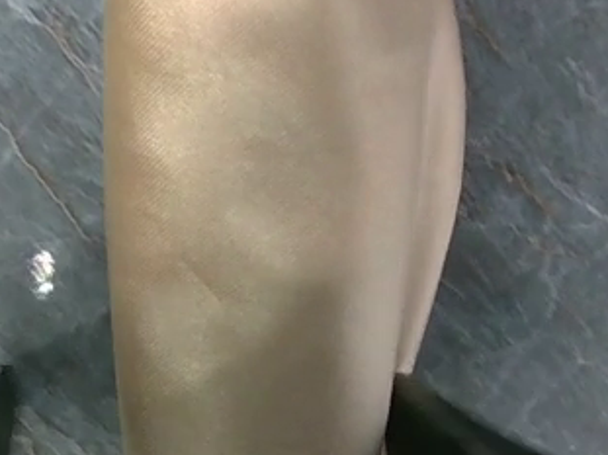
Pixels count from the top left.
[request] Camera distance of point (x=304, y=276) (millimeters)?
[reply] 111 mm
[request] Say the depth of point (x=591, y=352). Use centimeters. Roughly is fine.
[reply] 17 cm
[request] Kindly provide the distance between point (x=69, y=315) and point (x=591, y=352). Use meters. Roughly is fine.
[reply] 0.11 m
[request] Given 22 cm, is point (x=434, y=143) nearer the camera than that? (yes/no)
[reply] yes
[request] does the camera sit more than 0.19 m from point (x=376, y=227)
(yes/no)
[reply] no
